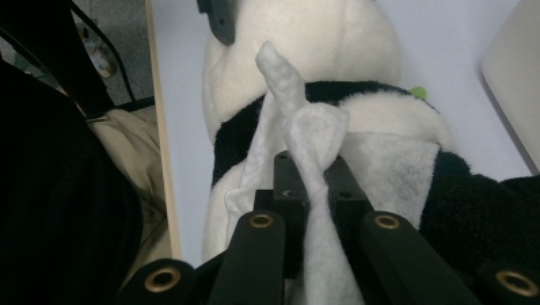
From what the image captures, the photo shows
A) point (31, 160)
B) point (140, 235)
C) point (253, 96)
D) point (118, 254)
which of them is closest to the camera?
point (253, 96)

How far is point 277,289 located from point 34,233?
30.7cm

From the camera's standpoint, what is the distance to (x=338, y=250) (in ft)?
0.24

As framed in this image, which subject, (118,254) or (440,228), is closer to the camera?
(440,228)

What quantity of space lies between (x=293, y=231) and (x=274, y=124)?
53 millimetres

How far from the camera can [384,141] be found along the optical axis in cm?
12.0

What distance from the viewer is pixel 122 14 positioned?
4.456ft

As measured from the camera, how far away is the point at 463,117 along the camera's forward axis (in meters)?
0.24

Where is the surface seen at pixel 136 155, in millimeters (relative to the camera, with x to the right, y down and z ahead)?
(-168, 3, 374)

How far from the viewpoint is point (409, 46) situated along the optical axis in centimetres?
28.0

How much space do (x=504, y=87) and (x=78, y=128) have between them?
16.89 inches

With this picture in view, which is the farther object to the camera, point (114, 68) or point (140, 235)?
point (114, 68)

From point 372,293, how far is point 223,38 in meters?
0.14

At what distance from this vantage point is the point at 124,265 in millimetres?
328

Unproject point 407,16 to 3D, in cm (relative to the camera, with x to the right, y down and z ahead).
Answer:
(14.1, -13.9, 29.6)

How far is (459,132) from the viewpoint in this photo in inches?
9.44

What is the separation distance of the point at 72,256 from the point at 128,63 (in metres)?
1.13

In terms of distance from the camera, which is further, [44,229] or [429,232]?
[44,229]

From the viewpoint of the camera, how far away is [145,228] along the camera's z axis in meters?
0.37

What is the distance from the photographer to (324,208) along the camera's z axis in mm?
83

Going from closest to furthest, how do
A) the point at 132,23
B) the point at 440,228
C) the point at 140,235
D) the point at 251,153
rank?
the point at 440,228
the point at 251,153
the point at 140,235
the point at 132,23

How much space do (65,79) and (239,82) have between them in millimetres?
460

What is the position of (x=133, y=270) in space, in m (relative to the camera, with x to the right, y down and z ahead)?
(-0.156, 0.135, 0.339)
